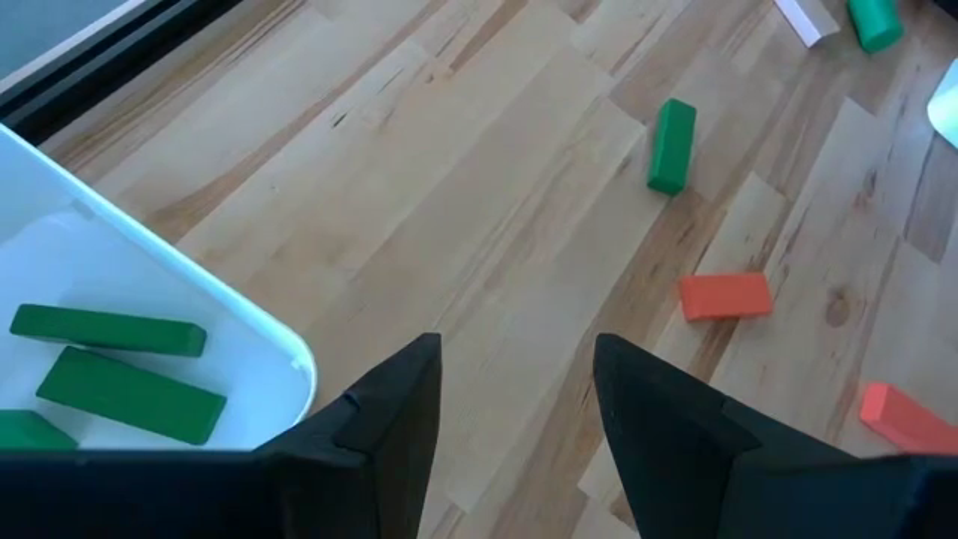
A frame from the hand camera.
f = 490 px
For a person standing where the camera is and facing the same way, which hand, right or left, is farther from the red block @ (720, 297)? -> left
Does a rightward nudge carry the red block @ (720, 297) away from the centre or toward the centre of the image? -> away from the centre
